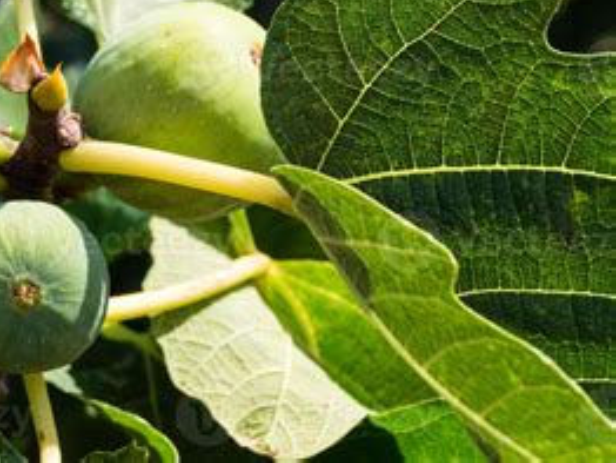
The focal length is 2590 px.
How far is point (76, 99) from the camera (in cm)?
52.1
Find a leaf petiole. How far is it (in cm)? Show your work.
Pixel: (177, 172)
Edges: (62, 153), (290, 196)
Apparent span = sqrt((290 - 62)^2 + (196 - 153)^2) = 232 px
Real span: about 4.5 cm
Depth = focal length * real span / apparent span = 2590 * 4.5 / 232 = 50.2 cm
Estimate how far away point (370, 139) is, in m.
0.505
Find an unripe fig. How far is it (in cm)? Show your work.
Pixel: (182, 99)
Edges: (179, 219), (184, 3)
Apparent span = sqrt((184 - 179)^2 + (219 - 3)^2) = 216 px
Real span: about 4.2 cm
Depth = focal length * real span / apparent span = 2590 * 4.2 / 216 = 50.4 cm
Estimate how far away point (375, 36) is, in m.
0.500
